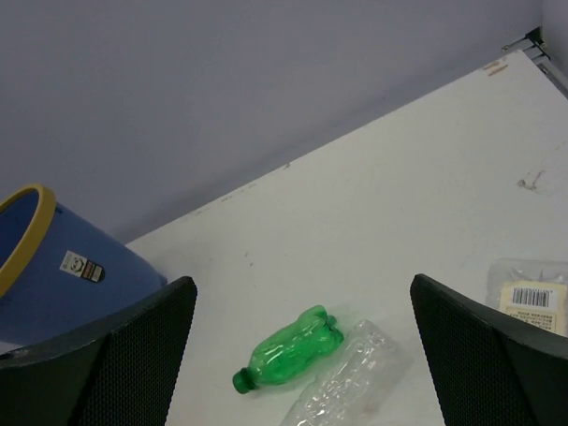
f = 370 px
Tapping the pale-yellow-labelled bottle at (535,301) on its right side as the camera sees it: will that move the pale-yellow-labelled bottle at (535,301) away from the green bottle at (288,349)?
no
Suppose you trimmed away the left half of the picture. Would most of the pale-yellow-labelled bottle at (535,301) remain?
yes
